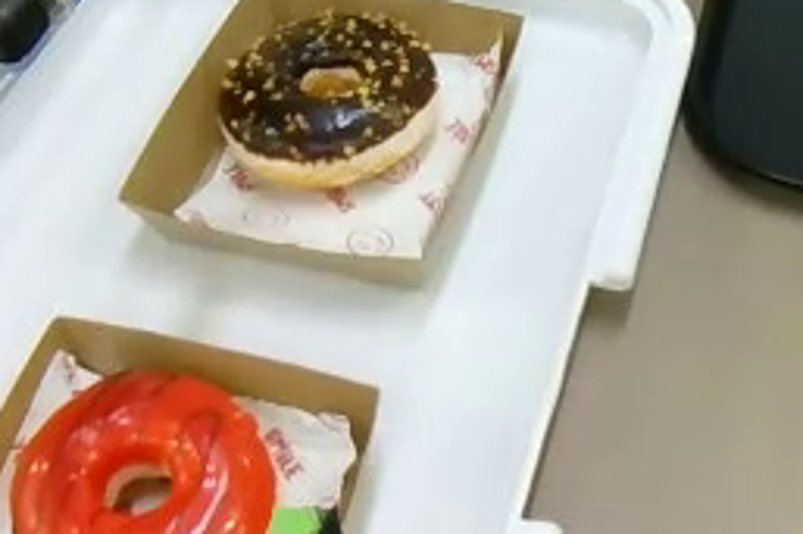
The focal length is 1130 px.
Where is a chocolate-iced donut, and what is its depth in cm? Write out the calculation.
Location: (332, 98)
Opposite edges: (227, 134), (431, 66)
Apparent size = √((431 − 227)² + (134 − 66)²) = 215 px
True size ≈ 9.0 cm
Distance = focal length × true size ÷ apparent size = 1130 × 9.0 ÷ 215 = 47.3 cm
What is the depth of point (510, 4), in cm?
53.6
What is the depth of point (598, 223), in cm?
45.4
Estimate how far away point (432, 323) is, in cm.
42.3
